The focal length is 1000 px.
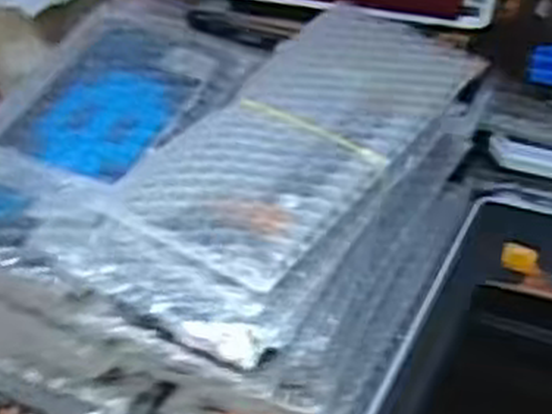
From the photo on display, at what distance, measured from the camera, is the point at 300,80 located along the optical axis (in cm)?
45.0

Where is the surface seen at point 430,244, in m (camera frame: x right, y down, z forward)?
(0.075, 0.018, 0.481)

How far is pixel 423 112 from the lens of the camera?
42.9cm

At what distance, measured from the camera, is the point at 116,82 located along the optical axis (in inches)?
18.68

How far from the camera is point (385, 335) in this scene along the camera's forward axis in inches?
17.77

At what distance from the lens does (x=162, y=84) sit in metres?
0.47

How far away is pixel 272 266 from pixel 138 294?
51 mm

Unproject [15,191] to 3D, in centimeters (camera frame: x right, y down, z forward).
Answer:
(-10.7, -0.6, 42.6)

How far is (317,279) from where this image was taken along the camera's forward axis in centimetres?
38.3

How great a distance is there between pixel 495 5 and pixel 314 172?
0.16m

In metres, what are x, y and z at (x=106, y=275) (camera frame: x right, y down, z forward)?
(-0.064, 0.026, 0.385)

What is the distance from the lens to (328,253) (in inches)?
15.23

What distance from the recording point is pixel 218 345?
0.36 metres

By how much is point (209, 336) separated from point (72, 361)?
0.13 meters

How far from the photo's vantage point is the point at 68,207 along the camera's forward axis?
16.56 inches
